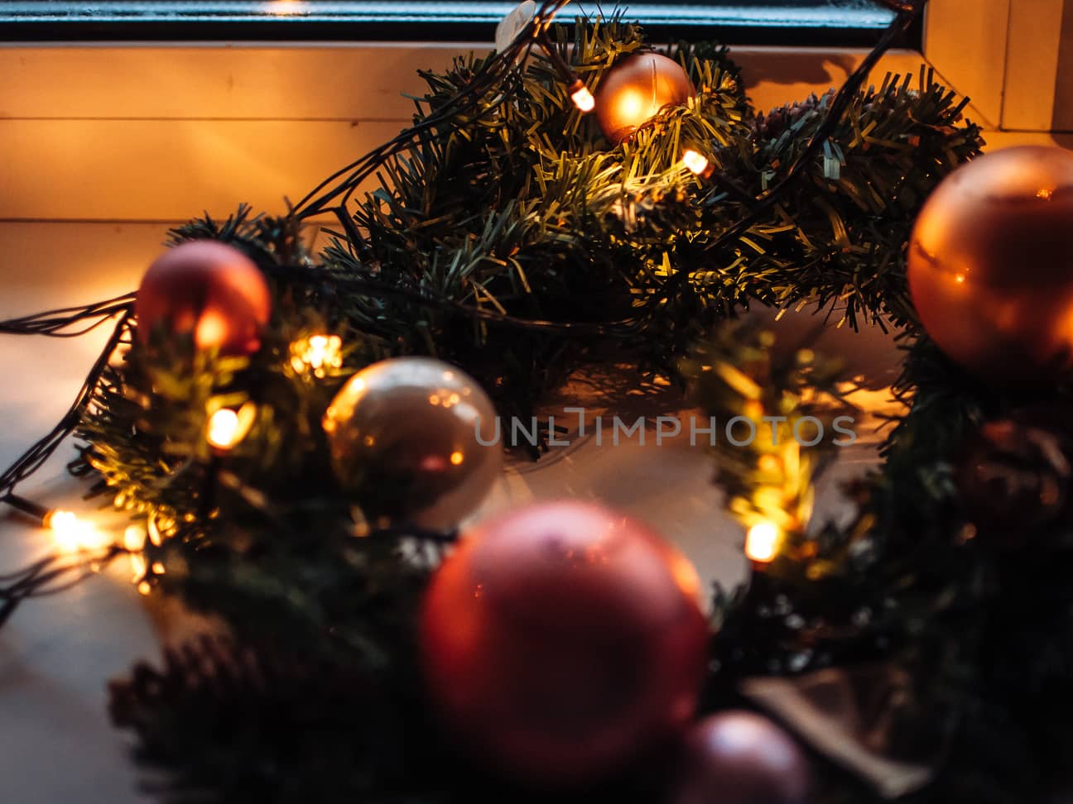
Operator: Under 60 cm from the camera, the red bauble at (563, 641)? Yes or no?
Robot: yes
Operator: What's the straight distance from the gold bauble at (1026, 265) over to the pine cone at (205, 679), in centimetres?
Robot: 22.5 cm
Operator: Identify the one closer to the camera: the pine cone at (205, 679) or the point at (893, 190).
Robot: the pine cone at (205, 679)
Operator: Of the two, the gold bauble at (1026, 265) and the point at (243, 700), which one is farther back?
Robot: the gold bauble at (1026, 265)
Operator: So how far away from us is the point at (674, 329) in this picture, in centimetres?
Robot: 55.3 cm
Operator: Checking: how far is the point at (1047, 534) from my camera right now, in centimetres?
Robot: 39.6 cm
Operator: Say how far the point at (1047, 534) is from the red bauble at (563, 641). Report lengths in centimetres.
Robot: 12.3 cm
